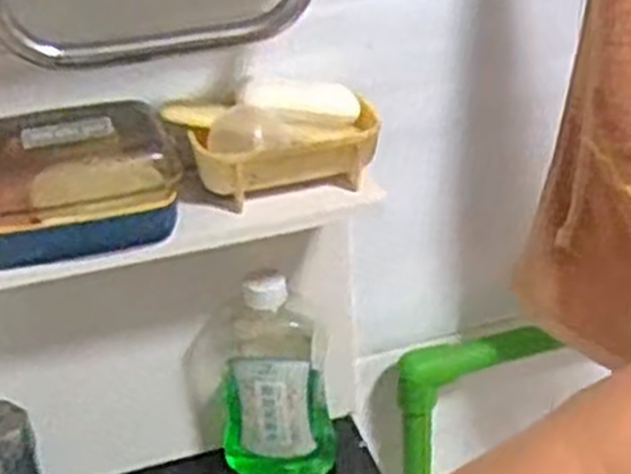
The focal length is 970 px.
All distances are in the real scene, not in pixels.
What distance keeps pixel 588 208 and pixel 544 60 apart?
0.124 metres

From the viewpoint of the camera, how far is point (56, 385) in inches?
29.21

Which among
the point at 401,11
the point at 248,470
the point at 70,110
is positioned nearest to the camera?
the point at 70,110

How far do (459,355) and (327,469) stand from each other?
14.0 cm

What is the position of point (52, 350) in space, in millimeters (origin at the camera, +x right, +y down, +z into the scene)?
(-200, 86, 728)

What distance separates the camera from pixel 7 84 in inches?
24.23

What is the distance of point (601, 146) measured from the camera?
0.636m

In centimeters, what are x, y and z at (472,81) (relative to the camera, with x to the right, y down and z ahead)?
(11.6, -11.4, 71.6)

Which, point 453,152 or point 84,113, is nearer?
point 84,113

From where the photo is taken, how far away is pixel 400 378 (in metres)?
0.783

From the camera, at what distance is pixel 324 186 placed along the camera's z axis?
63.7cm

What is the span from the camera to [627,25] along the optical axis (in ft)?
1.960

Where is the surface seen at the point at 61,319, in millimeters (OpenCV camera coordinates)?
(-188, 61, 713)

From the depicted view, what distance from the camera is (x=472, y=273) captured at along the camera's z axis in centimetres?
79.0

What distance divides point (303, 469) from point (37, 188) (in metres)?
0.321

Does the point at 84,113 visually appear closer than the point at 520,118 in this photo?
Yes

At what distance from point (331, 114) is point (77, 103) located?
0.166m

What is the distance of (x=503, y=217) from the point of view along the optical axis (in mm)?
775

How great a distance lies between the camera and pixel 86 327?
720mm

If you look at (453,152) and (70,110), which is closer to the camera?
(70,110)

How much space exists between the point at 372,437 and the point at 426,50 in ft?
1.015

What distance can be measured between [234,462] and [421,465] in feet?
0.494

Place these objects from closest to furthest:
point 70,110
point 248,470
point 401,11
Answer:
point 70,110, point 401,11, point 248,470
